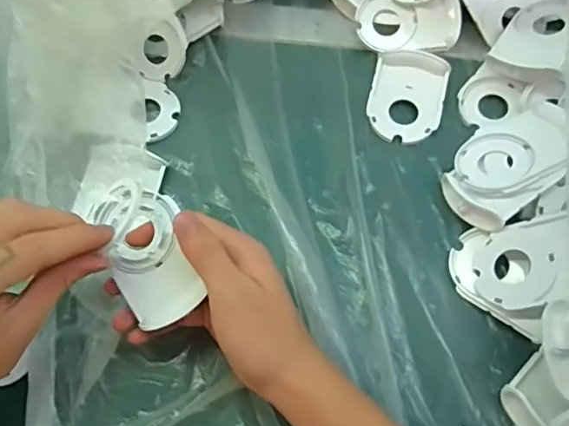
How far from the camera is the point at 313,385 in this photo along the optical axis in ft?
0.928

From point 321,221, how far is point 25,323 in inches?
8.08

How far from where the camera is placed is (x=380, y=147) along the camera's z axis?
0.408 m

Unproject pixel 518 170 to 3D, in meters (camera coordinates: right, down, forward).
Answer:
(0.162, -0.029, 0.367)

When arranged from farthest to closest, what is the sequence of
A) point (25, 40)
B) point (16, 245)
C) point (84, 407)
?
point (25, 40) > point (84, 407) > point (16, 245)

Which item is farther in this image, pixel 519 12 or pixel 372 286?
pixel 519 12

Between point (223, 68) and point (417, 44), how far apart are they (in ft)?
0.538

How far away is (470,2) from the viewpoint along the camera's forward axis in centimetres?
44.3

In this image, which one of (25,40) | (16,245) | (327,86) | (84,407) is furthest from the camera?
(327,86)

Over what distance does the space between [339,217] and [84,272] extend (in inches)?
7.13

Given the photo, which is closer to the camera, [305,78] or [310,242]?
[310,242]

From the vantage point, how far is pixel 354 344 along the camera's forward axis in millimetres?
348

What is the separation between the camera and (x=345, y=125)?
0.415 metres

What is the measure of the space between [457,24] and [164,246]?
11.89 inches

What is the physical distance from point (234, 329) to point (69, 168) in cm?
18.5

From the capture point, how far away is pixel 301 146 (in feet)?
1.355

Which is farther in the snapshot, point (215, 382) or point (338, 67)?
point (338, 67)

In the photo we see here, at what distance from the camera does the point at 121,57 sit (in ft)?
1.222

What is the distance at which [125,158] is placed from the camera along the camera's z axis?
15.08 inches

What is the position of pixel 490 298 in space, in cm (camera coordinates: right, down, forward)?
(13.5, 5.6, 34.6)

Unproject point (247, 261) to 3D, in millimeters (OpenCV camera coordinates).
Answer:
(-22, 28, 304)

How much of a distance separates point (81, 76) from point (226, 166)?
11.9 centimetres

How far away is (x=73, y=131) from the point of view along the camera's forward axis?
0.373 meters
